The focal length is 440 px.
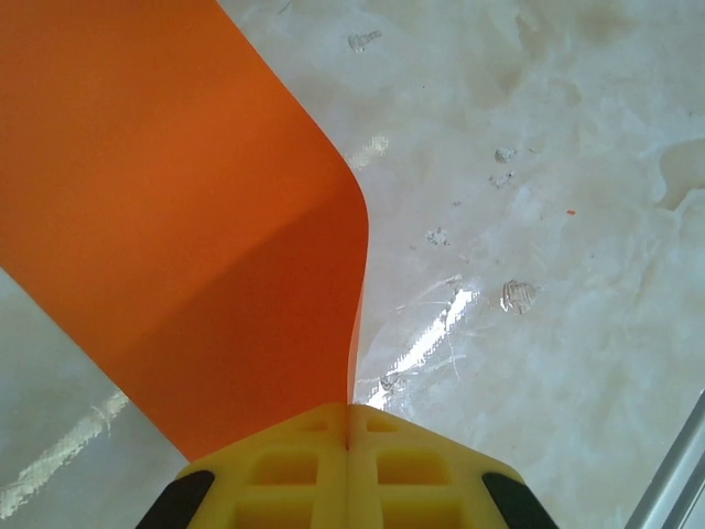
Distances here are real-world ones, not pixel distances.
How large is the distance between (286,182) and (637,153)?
6.38 inches

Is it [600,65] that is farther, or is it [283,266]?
[600,65]

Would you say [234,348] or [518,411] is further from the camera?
[518,411]

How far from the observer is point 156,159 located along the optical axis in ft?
0.444

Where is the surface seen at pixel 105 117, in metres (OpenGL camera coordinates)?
(-0.073, 0.046, -0.131)

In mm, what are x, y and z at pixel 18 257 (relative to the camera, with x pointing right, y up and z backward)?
(-94, 3, -123)

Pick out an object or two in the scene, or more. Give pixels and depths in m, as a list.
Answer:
- tabletop [551, 220]: 0.179 m

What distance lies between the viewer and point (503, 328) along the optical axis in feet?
0.556

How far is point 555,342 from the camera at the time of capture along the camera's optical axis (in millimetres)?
176

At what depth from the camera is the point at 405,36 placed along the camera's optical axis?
0.165 metres

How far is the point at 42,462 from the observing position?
123 millimetres

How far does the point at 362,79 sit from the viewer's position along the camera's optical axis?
0.159 meters

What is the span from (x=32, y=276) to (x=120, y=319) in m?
0.027

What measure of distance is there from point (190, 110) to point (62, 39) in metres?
0.041

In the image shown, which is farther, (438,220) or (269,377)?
(438,220)

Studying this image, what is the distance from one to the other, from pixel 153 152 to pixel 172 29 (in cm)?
4.2

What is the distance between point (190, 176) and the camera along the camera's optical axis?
138 millimetres

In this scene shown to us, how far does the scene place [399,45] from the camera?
0.164 meters
